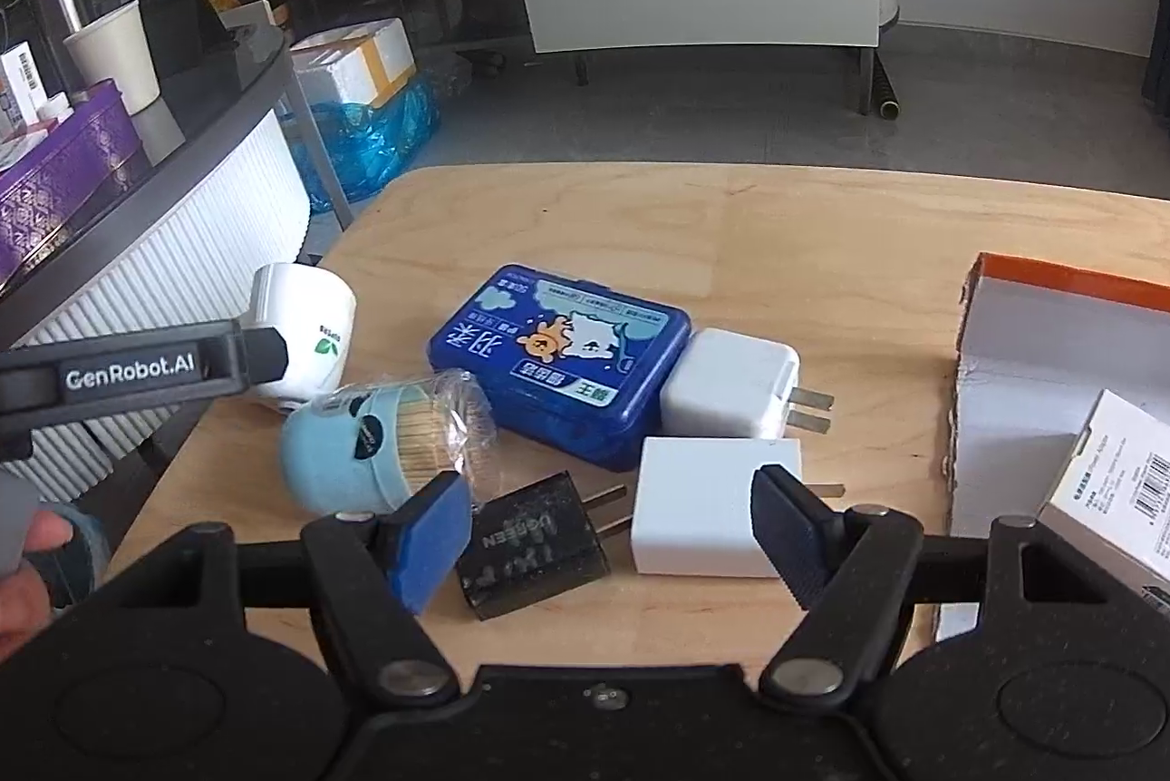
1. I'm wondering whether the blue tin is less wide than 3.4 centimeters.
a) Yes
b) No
b)
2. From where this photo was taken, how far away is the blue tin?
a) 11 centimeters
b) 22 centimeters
b)
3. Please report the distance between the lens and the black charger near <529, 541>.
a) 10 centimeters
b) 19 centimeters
b)
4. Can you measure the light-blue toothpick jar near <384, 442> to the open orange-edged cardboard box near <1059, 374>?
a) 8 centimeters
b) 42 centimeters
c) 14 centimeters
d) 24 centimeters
d)
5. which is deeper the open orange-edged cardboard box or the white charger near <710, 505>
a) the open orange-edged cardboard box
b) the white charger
a)
